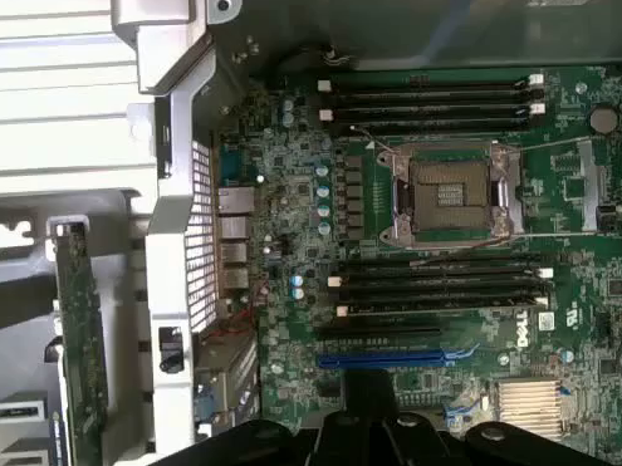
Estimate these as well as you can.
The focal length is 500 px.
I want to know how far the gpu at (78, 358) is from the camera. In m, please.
0.318 metres

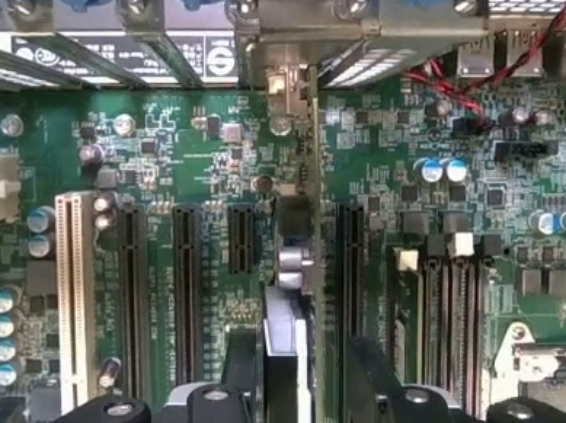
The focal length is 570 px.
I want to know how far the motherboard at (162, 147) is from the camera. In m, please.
0.213 metres

